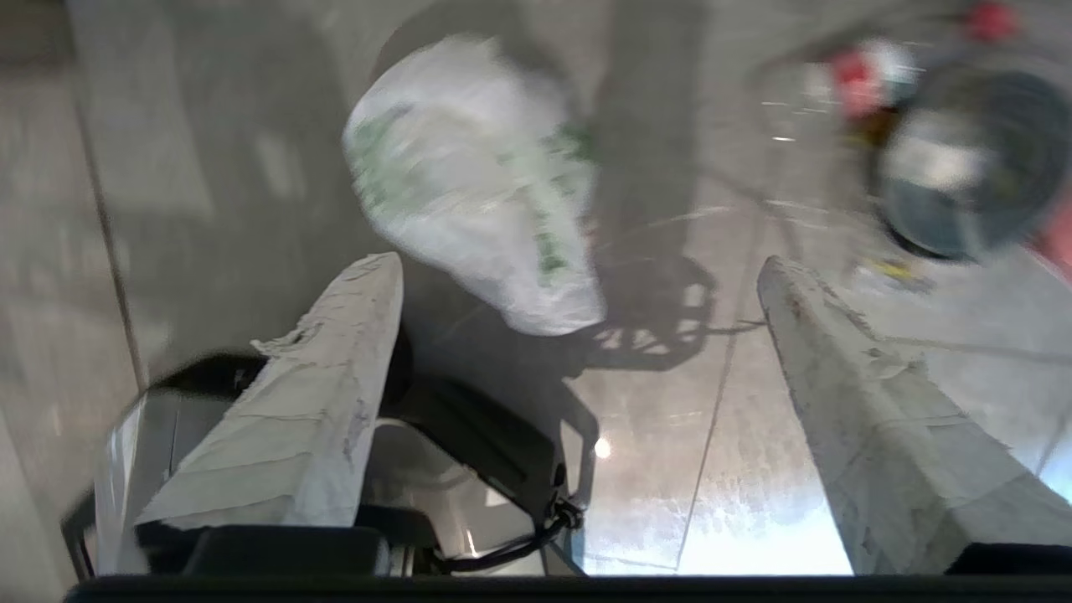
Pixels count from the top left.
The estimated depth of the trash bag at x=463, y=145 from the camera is 44.4 centimeters.
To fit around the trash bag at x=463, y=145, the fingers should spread 23.5 centimeters.
